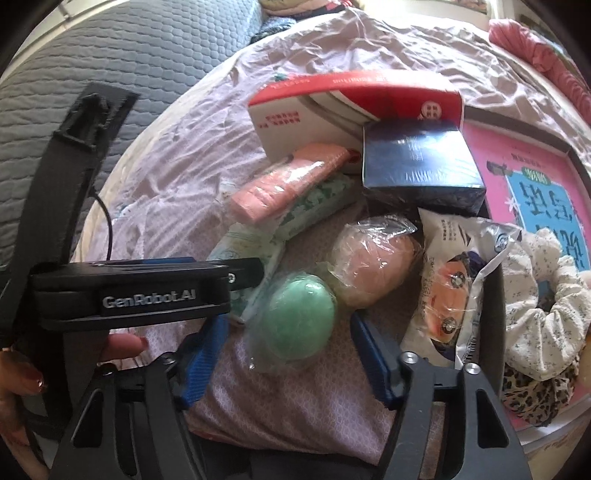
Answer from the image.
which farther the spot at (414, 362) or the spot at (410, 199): spot at (410, 199)
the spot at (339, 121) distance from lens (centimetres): 15.1
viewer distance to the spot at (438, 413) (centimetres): 9.0
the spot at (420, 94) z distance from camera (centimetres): 11.5
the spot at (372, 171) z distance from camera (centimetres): 11.9
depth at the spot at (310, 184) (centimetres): 14.0
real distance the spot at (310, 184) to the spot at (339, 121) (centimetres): 6.3
